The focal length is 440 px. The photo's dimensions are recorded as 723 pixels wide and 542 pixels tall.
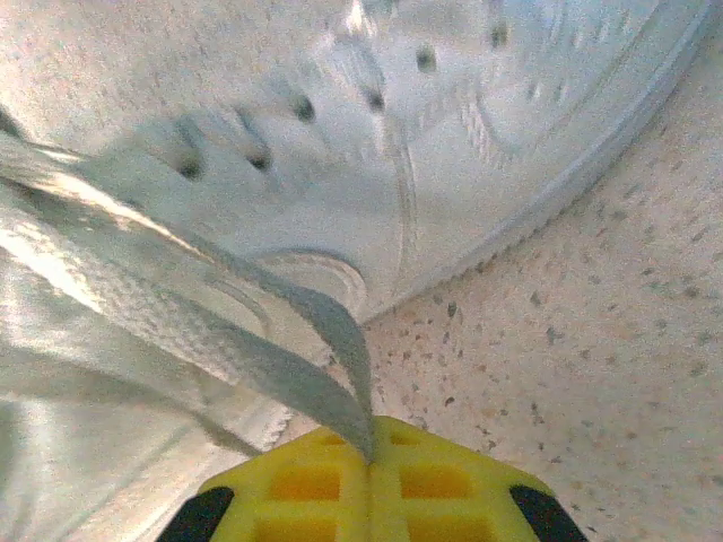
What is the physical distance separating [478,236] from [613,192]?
0.052 m

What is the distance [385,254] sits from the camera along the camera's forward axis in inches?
4.06

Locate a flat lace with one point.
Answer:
(226, 339)

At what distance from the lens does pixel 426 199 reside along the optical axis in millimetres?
99

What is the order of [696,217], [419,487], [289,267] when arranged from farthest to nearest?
[696,217] > [289,267] > [419,487]

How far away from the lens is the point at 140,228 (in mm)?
76

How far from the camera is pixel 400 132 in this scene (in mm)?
89

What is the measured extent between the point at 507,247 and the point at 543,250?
0.011m

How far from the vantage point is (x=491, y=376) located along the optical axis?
13.9 centimetres

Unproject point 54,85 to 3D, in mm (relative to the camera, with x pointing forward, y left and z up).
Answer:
(271, 191, 118)

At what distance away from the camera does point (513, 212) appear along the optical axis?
115mm

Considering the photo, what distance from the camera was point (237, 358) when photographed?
0.233ft

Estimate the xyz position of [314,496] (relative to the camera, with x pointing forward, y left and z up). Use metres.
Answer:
(0.073, 0.008, -0.037)

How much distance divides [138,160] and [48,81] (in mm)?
272

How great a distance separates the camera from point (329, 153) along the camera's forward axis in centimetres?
8.8

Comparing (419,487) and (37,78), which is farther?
(37,78)

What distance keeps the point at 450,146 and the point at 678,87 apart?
92 mm
